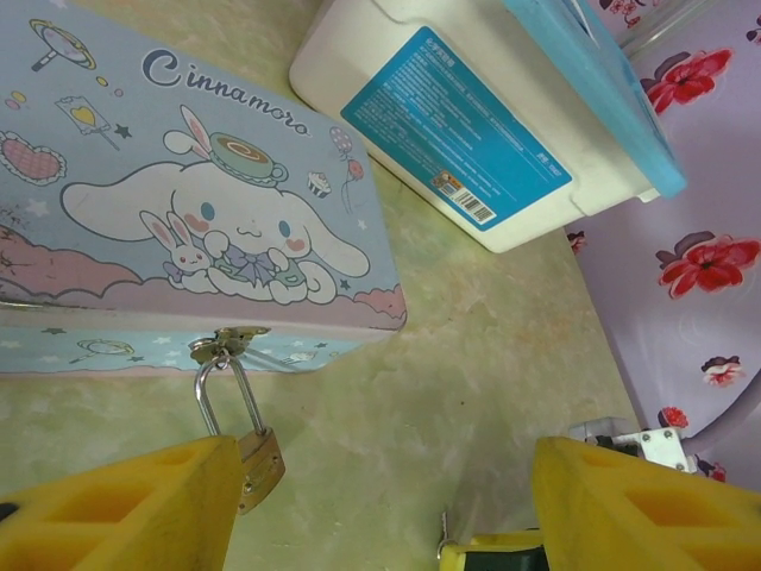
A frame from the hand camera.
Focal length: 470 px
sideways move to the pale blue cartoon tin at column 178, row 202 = 7.9 cm to the left
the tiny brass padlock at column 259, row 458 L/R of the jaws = left
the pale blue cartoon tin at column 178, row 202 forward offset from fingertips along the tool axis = 9.7 cm
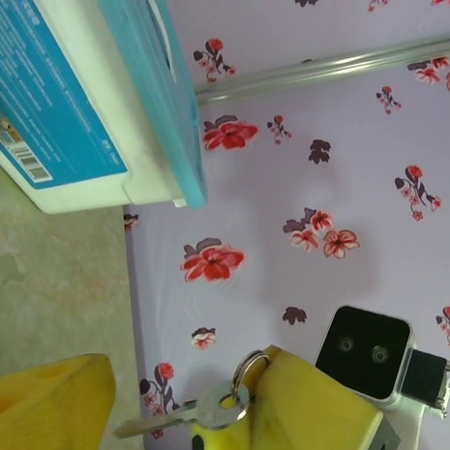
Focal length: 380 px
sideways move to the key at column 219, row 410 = 1.7 cm to the left
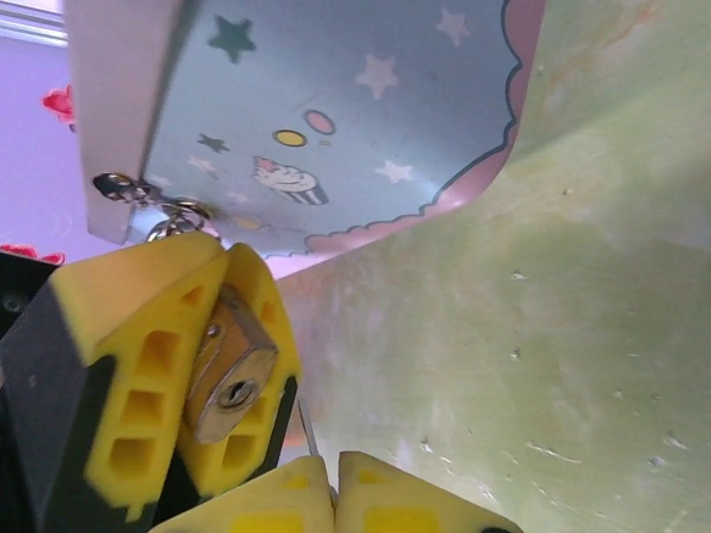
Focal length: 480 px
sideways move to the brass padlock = 2.2 cm to the left
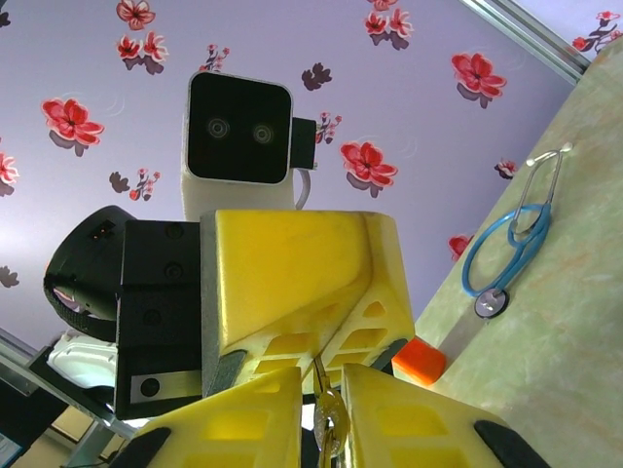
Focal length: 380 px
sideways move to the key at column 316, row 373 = 0.1 cm to the left
